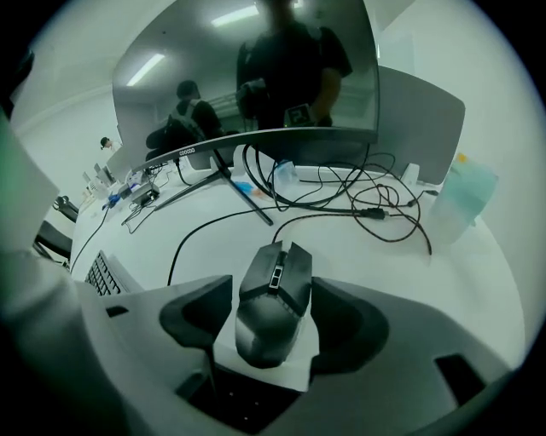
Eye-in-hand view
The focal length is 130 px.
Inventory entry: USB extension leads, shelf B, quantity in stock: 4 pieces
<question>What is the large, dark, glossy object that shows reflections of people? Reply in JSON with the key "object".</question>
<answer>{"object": "monitor"}</answer>
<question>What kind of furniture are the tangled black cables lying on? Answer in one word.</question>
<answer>Table</answer>
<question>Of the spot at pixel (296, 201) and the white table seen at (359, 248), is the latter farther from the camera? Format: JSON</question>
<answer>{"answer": false}</answer>
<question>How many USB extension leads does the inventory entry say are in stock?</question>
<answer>The entry says 4 pieces are in stock.</answer>
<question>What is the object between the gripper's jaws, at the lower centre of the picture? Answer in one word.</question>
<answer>Mouse</answer>
